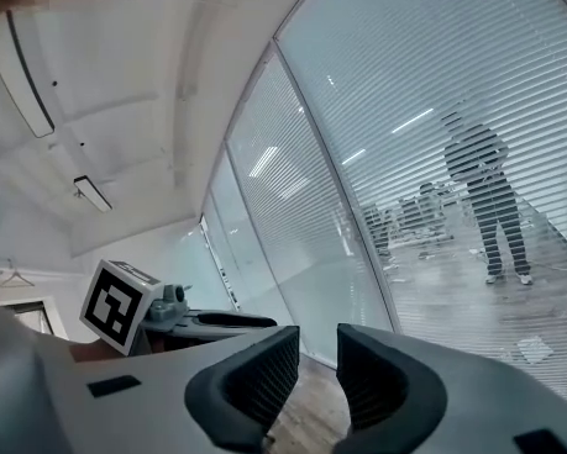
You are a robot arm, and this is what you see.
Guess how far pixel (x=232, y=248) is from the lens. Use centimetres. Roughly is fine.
267cm
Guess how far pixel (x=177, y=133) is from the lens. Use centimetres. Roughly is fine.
197cm
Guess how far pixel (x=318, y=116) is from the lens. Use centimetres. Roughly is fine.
87cm
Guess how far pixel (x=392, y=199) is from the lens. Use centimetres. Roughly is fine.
68cm
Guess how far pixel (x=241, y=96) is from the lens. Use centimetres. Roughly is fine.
140cm
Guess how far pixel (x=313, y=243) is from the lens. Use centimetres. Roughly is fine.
116cm
